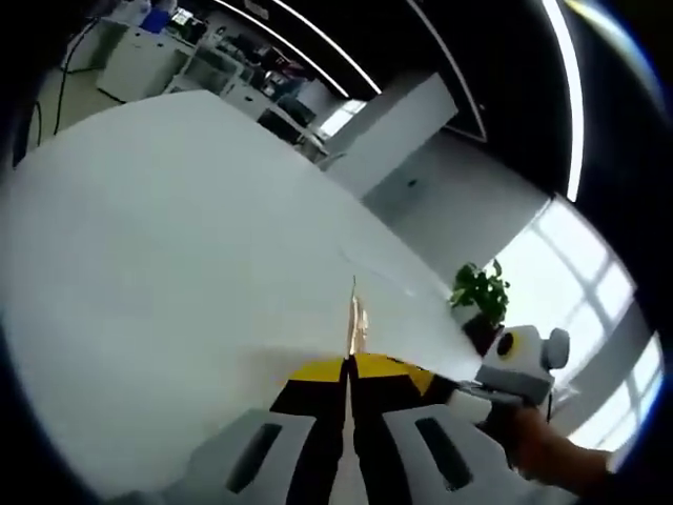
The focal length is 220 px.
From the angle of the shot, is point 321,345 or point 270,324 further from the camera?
point 321,345

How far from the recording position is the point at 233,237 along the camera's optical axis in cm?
19.8

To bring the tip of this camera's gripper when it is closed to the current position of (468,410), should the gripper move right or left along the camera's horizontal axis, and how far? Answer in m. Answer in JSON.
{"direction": "right", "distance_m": 0.087}

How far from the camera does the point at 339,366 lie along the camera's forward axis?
0.292 feet

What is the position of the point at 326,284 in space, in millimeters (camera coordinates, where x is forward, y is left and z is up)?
(272, 18, -39)

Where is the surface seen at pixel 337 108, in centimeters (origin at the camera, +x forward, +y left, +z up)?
(517.2, 10.9, 390.0)

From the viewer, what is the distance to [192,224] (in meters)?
0.162

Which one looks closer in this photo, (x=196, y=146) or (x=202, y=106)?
(x=196, y=146)

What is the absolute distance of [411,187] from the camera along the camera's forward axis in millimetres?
3295

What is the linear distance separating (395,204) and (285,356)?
3.475 meters

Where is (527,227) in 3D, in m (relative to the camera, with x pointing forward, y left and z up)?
(1.951, -2.215, 0.292)

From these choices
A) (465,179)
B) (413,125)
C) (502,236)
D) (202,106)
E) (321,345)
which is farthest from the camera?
(465,179)

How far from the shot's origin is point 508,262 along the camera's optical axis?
2.017 m

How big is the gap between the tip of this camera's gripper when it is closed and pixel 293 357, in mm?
54

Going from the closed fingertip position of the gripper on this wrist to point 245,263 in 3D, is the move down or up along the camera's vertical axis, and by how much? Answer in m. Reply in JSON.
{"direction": "up", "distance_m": 0.040}

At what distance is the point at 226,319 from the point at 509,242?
9.312 ft

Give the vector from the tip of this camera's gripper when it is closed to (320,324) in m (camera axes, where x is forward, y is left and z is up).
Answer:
(0.085, 0.018, -0.020)

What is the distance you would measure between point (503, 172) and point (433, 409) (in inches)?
133.94

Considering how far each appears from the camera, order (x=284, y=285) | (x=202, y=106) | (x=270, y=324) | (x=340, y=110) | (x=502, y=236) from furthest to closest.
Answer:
1. (x=340, y=110)
2. (x=502, y=236)
3. (x=202, y=106)
4. (x=284, y=285)
5. (x=270, y=324)

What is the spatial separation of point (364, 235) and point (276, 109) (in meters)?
1.934

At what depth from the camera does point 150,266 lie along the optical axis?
0.348 ft

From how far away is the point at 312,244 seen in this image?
32.4cm

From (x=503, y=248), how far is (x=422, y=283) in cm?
205.5

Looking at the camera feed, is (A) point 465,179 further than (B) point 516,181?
Yes

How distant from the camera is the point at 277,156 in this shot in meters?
0.519

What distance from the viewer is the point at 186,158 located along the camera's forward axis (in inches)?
8.24

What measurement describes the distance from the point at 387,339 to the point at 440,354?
213 mm
